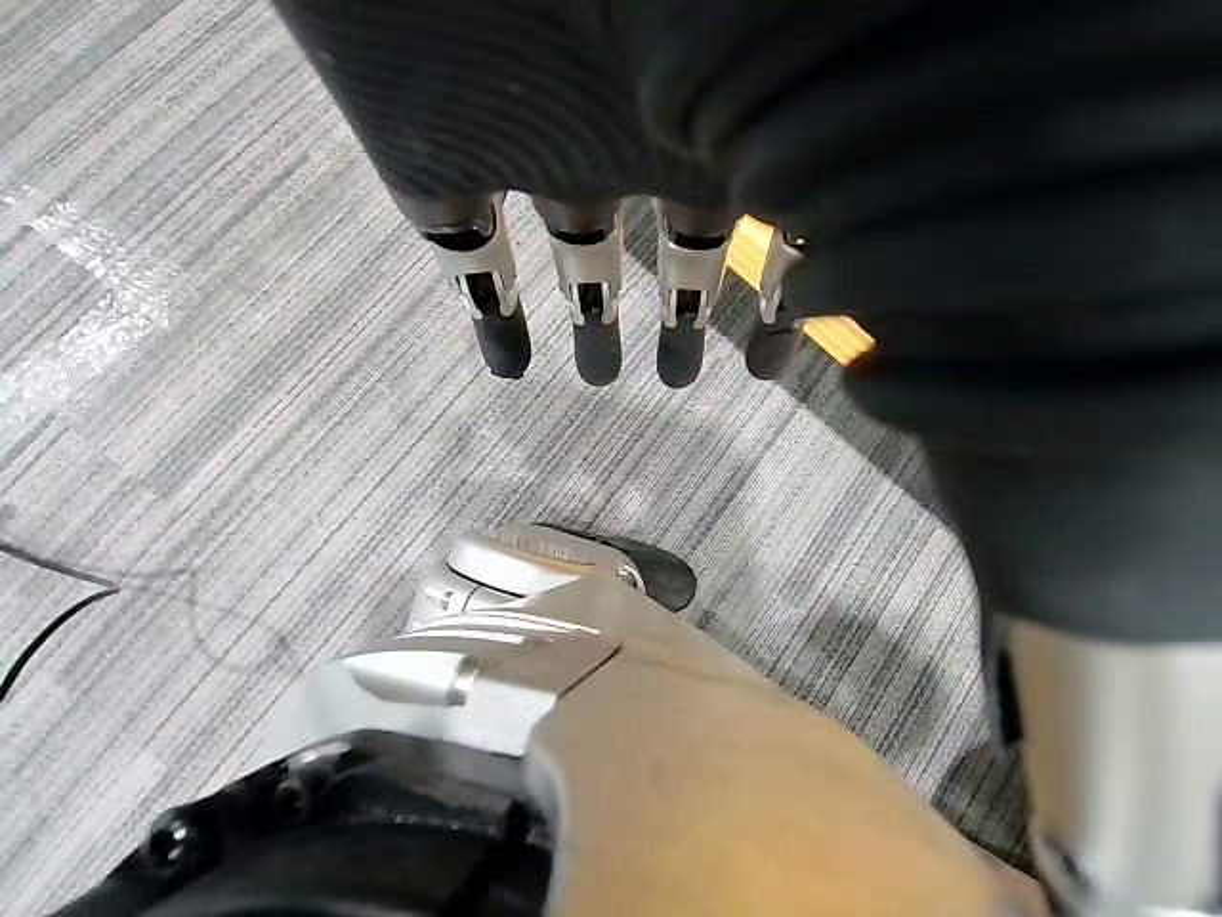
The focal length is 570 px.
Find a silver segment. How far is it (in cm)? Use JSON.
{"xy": [493, 256], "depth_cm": 12.3}
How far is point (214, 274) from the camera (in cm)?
55.0
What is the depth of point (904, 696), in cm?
58.3
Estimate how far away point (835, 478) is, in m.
0.60
